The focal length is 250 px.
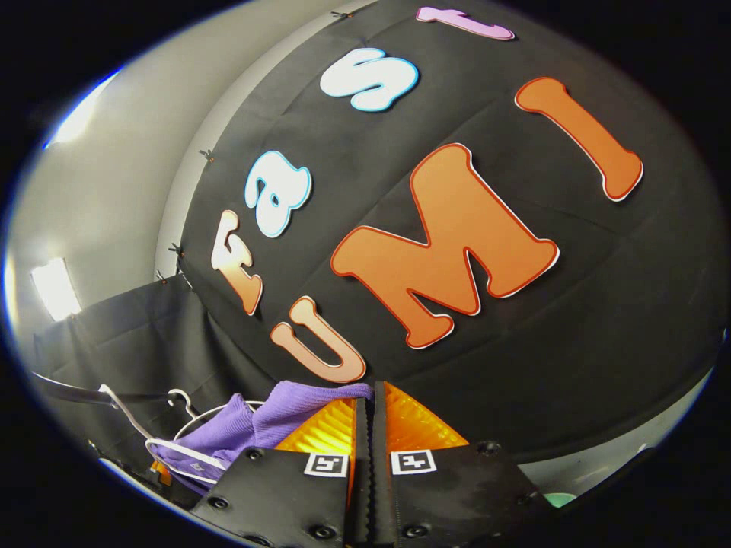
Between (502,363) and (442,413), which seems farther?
(442,413)

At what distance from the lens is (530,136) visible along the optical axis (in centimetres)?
29.3

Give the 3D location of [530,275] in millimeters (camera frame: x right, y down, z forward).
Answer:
(300, 2, 371)

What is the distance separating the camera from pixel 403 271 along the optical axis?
473 millimetres

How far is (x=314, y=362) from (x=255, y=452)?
69.6 centimetres

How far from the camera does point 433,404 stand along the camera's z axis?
22.45 inches

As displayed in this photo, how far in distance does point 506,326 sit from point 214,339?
40.62 inches

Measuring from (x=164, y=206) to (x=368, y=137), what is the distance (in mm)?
2249

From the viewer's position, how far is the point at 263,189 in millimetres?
611

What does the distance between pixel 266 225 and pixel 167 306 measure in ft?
2.202

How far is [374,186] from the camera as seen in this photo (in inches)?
18.23

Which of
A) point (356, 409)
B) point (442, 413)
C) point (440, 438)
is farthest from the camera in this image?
point (442, 413)

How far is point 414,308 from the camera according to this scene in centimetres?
48.6

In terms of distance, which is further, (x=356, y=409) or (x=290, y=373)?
(x=290, y=373)

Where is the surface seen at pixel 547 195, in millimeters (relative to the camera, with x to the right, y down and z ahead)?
(317, -159, 317)

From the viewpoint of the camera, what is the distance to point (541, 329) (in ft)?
1.270

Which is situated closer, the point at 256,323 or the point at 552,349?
the point at 552,349

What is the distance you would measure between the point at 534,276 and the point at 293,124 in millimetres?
690

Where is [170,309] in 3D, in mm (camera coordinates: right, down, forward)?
(-833, 164, 789)

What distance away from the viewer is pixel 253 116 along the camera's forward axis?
0.573 metres

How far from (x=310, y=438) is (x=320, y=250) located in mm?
507

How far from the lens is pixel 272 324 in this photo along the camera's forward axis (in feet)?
2.372

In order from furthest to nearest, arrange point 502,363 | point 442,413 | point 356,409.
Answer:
point 442,413 > point 502,363 > point 356,409
